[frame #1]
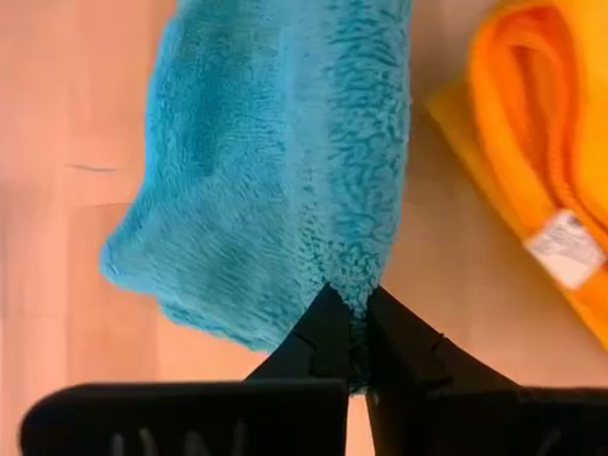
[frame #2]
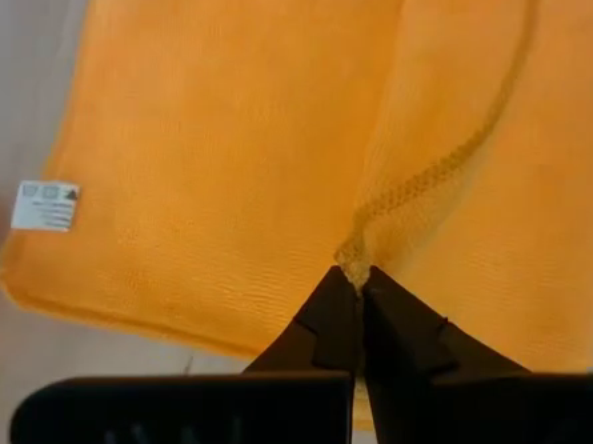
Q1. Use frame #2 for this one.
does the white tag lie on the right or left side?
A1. Left.

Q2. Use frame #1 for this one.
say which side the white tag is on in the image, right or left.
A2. Right.

